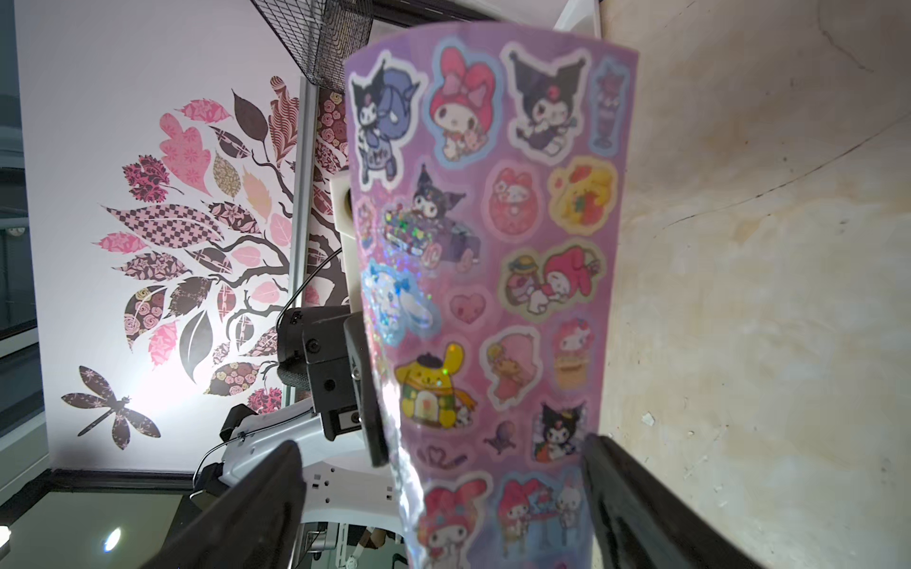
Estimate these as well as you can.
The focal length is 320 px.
- Checking: how far is the thin lilac cartoon sticker sheet @ (488, 123) from my camera right now? Roughly is fine.
- roughly 0.07m
- Shift needed to aim at the thin lilac cartoon sticker sheet @ (488, 123), excluding any forward motion? Roughly is fine.
- 0.01m right and 0.08m up
